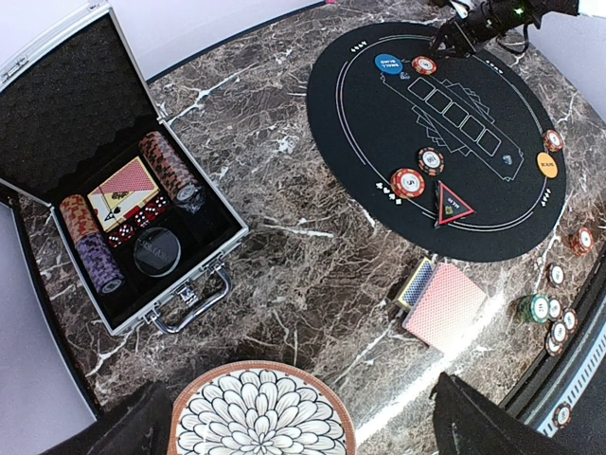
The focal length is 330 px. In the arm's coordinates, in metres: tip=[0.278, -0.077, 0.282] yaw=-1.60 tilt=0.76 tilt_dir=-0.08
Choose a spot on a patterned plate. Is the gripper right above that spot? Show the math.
Patterned plate: pixel (244, 408)
Where the gripper would land: (289, 358)
Offset right in the image ≈ -0.049 m
Offset up in the image ≈ -0.057 m
Image right, in the arm's axes = (cos(yaw), sin(yaw)) = (cos(-1.60), sin(-1.60)) = (-0.029, -1.000)
Image up, in the arm's axes = (-sin(yaw), cos(yaw)) = (1.000, -0.029)
Move = offset right × image right + offset up × image up = -0.049 × (-0.029, -1.000) + (-0.057) × (1.000, -0.029) = (-0.056, 0.051) m
Goal = tip + move = (0.278, -0.077) + (-0.056, 0.051) = (0.222, -0.026) m
Distance to move = √((-0.056)² + 0.051²) = 0.076 m
Lined up (within 0.02 m)? 0.076 ≥ 0.02, so no
